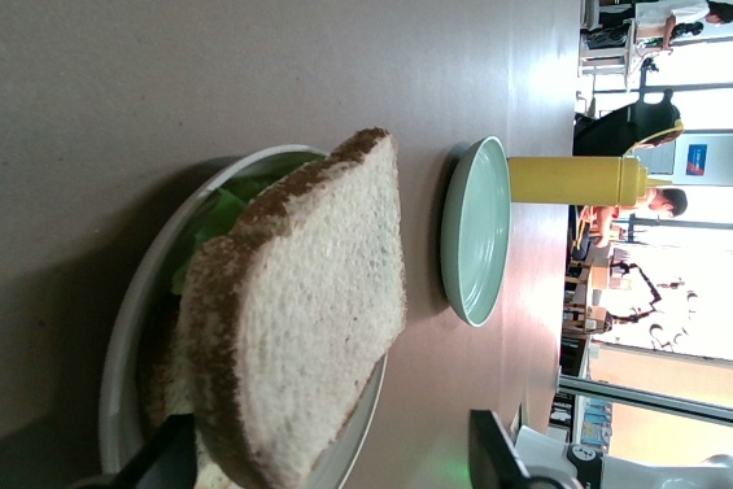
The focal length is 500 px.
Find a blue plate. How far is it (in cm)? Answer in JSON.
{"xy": [476, 205], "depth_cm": 56.9}
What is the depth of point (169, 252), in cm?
17.9
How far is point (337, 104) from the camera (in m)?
0.306
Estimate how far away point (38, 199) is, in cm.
15.5
